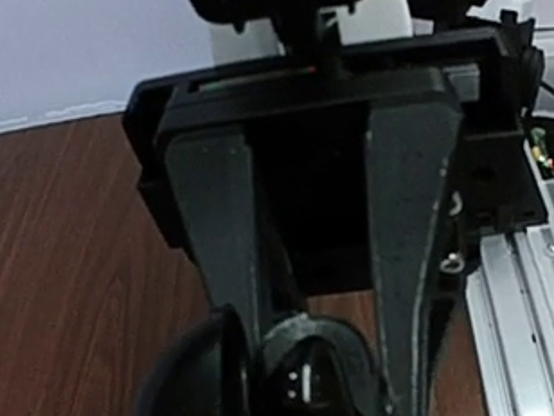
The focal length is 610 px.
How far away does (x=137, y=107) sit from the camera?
0.506 ft

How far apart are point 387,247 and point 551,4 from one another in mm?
641

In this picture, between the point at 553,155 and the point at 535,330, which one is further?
the point at 553,155

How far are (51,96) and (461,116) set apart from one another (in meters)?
0.735

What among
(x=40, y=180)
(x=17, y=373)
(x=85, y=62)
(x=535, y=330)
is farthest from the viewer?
(x=85, y=62)

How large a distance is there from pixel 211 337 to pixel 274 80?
7.2 cm

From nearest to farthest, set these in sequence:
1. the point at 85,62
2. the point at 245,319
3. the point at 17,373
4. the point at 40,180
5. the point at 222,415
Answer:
the point at 222,415, the point at 245,319, the point at 17,373, the point at 40,180, the point at 85,62

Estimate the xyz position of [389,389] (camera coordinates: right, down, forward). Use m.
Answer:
(0.019, 0.031, 0.099)

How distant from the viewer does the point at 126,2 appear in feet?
2.192

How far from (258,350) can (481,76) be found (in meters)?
0.087

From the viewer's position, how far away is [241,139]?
0.132m

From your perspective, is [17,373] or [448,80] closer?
[448,80]

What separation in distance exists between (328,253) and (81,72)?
657mm

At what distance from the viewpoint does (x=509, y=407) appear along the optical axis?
0.351m

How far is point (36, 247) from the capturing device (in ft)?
1.835

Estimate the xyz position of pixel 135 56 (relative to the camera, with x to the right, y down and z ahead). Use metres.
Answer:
(-0.177, -0.182, 0.719)

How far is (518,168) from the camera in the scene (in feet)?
0.485

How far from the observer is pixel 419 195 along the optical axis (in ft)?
0.375

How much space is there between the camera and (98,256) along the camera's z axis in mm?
533

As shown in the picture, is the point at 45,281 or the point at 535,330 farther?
the point at 45,281

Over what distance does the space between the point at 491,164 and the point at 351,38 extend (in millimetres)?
48

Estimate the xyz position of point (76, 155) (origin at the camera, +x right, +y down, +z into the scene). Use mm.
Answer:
(-225, -56, 652)

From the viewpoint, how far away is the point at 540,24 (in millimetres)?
650
